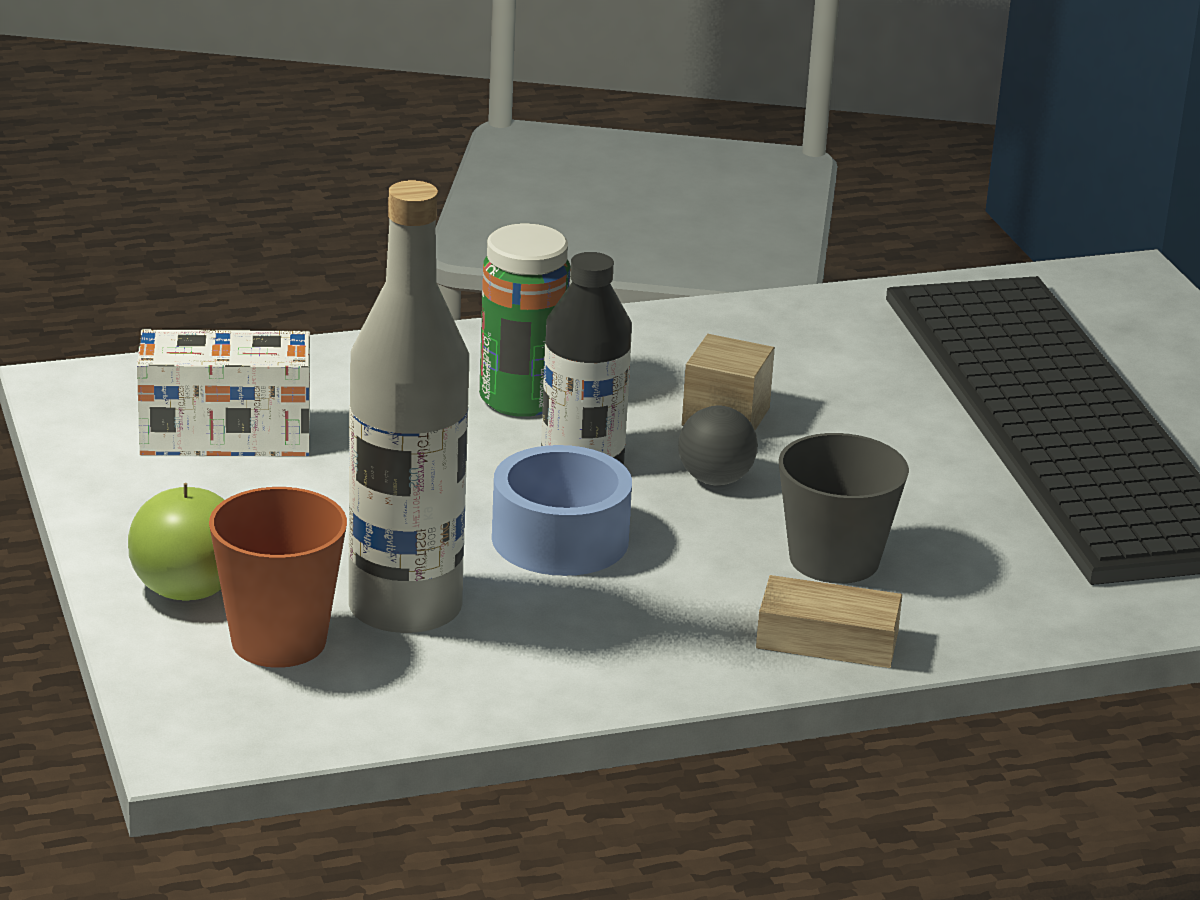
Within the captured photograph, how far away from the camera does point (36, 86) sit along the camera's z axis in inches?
194.17

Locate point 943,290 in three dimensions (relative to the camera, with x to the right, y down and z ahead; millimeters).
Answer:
(273, -127, 2475)

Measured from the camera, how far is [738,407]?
2.273 m

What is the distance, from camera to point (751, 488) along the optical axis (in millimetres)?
2222

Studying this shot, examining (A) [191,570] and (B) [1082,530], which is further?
(B) [1082,530]

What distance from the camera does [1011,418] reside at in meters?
2.296

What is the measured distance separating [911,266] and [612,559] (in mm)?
2459

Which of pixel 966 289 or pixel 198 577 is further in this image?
pixel 966 289

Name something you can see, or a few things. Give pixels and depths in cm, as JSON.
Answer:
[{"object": "bottle", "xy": [587, 362], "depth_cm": 217.4}, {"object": "keyboard", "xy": [1062, 425], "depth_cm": 229.0}]

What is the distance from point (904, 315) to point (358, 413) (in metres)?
0.622

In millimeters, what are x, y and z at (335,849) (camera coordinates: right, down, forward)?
(-276, 417, 3245)

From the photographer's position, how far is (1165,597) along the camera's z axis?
2120 millimetres

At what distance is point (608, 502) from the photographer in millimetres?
2101

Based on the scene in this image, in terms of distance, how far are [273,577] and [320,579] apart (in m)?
0.033

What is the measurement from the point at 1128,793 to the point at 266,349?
1506 millimetres

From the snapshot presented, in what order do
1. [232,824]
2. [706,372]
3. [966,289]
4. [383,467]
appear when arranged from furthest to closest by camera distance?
[232,824], [966,289], [706,372], [383,467]

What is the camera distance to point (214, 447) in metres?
2.222

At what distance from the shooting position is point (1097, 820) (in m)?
3.353
